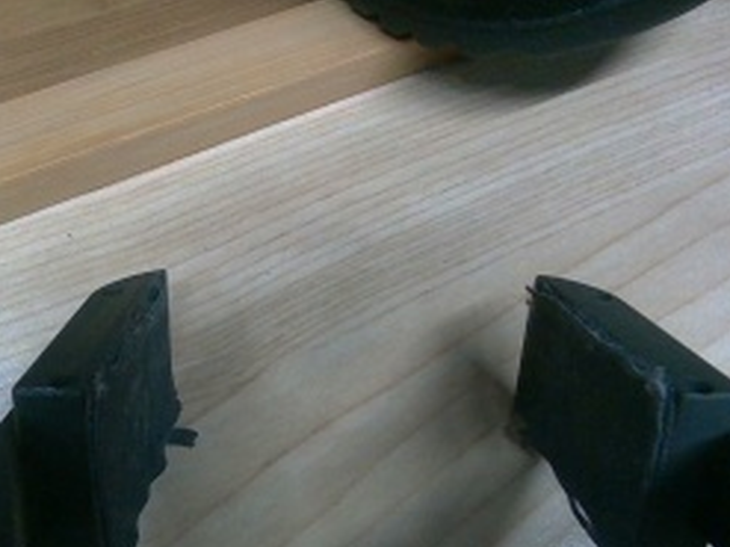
* **range offset the surface at x=539, y=199 behind the surface at x=107, y=306 (cm):** 5.4
* **camera depth of the surface at x=323, y=527 (cm):** 9.5
* **the surface at x=462, y=397 camera range (cm):** 10.9
* **lens-to-surface at x=90, y=167 distance (cm):** 11.8
* **camera depth of the surface at x=483, y=113 (cm):** 14.4
